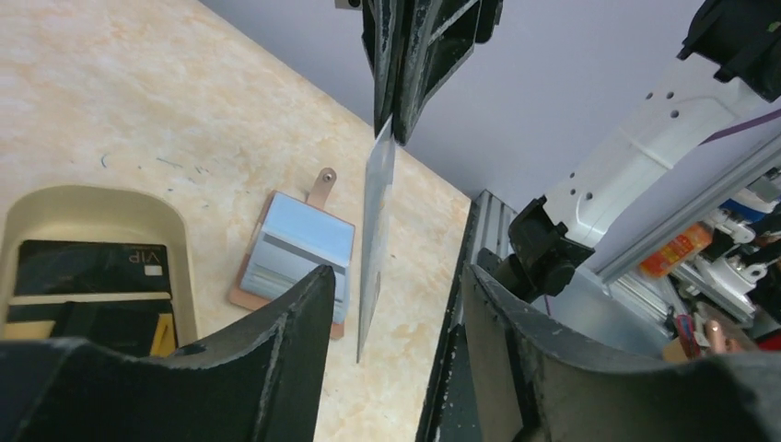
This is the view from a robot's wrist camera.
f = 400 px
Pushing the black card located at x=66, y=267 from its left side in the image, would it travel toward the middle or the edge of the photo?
the middle

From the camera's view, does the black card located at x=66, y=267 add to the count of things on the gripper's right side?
no

